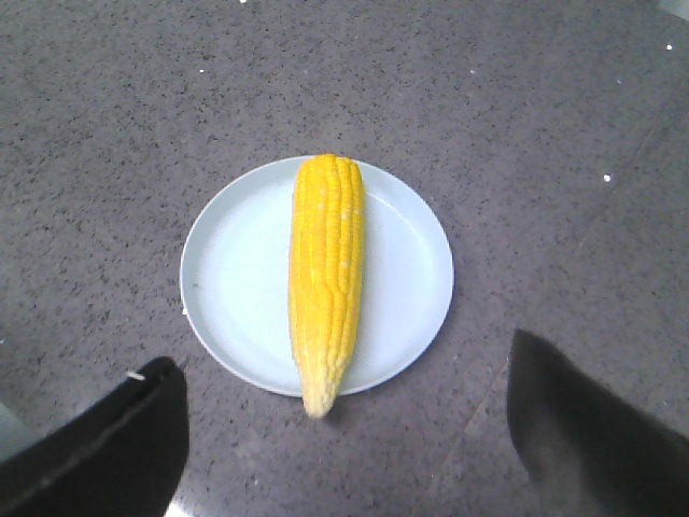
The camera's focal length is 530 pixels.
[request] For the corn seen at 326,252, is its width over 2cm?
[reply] yes
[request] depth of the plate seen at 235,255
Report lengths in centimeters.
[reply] 37.7cm
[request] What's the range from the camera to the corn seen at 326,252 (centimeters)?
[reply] 32.7cm
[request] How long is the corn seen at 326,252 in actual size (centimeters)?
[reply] 17.4cm
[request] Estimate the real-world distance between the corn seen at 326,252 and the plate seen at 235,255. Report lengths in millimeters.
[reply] 83mm
